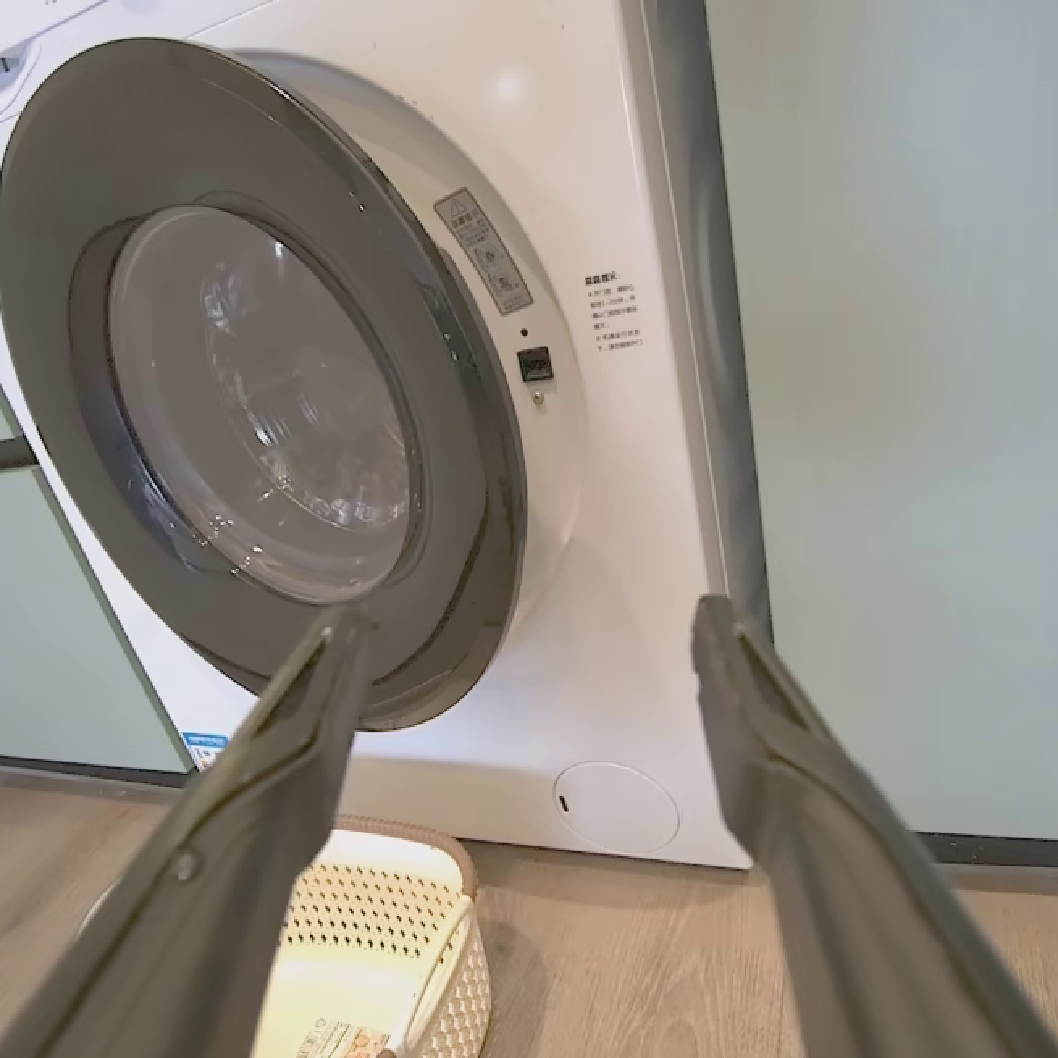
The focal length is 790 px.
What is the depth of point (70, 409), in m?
0.666
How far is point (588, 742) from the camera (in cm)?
67.4
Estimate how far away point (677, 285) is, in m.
0.482
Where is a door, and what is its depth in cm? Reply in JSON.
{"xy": [60, 236], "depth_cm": 58.6}
